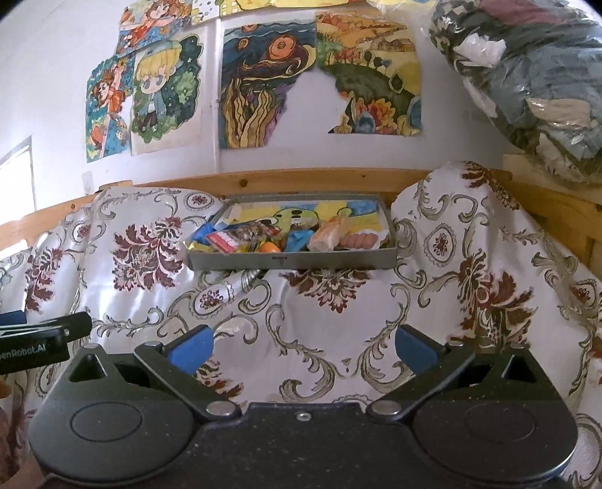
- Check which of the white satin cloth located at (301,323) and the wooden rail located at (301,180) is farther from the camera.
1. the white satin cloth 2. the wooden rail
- 2.
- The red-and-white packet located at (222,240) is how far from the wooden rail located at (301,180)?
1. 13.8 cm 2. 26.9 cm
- 2.
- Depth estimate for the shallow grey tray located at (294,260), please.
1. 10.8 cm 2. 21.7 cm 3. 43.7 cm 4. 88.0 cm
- 3.
